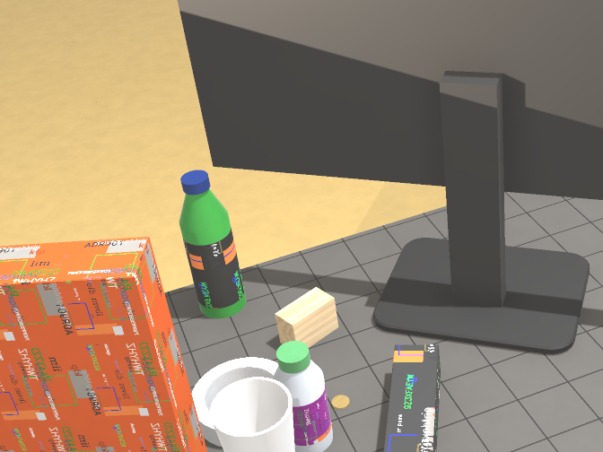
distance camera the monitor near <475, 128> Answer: 94.5 centimeters.
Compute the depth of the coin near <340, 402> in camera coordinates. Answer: 98.7 centimeters.
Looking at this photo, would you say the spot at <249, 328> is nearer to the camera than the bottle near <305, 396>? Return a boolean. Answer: False
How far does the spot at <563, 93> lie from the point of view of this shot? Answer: 92.0 centimeters.
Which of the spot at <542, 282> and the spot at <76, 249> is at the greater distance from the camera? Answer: The spot at <542, 282>.
